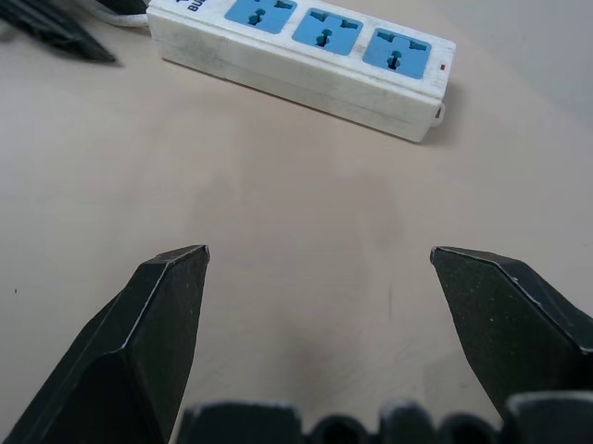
(1) Distance of the spot at 372,171 from the lens, in inches? Just the number.
Solution: 8.2
(2) What's the spatial distance between the spot at 317,176 and the spot at 345,373, in inches? Just the number.
Solution: 4.1
(3) Range to the spot at 317,176, in inches? Just the number.
Solution: 8.0
(4) What's the camera depth reading for the spot at 464,125, in inches? Just the number.
Solution: 9.2
(5) Give me the range from the camera to the spot at 540,310. In inches, please. Just the number.
Solution: 2.5
(6) Which sits closer to the camera, the spot at 345,373 or the spot at 153,428, in this frame?
Solution: spot at 153,428
